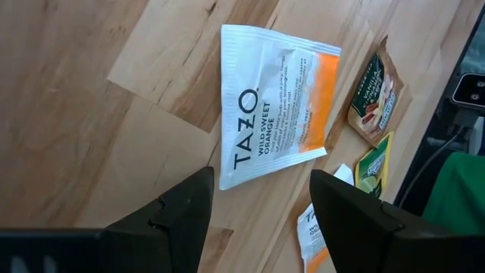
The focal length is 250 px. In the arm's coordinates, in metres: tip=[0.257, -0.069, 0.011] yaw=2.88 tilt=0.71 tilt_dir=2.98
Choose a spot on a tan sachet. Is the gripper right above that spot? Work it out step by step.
Tan sachet: pixel (374, 98)
Spot straight below the gripper: (249, 173)
Error right in the picture ≈ 0.125 m
Error up in the picture ≈ 0.026 m
Picture right, in the arm's axes = (cos(yaw), sin(yaw)) = (cos(2.88), sin(2.88)) = (-0.966, 0.259)
Picture up, in the arm's axes = (-sin(yaw), cos(yaw)) = (-0.259, -0.966)
Move = error right × picture right + error up × picture up = 0.125 × (-0.966, 0.259) + 0.026 × (-0.259, -0.966) = (-0.127, 0.007) m
Goal = tip + move = (0.257, -0.069) + (-0.127, 0.007) = (0.130, -0.062) m
Distance to move = √((-0.127)² + 0.007²) = 0.127 m
Lined up (within 0.02 m)? 0.127 ≥ 0.02, so no
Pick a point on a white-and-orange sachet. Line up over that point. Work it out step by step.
White-and-orange sachet: pixel (273, 102)
Spot straight below the gripper: (249, 173)
Error right in the picture ≈ 0.014 m
Error up in the picture ≈ 0.033 m
Picture right, in the arm's axes = (cos(yaw), sin(yaw)) = (cos(2.88), sin(2.88)) = (-0.966, 0.259)
Picture up, in the arm's axes = (-sin(yaw), cos(yaw)) = (-0.259, -0.966)
Move = error right × picture right + error up × picture up = 0.014 × (-0.966, 0.259) + 0.033 × (-0.259, -0.966) = (-0.022, -0.028) m
Goal = tip + move = (0.257, -0.069) + (-0.022, -0.028) = (0.235, -0.097) m
Distance to move = √((-0.022)² + (-0.028)²) = 0.036 m
Lined up to begin with (within 0.02 m)? 0.036 ≥ 0.02, so no
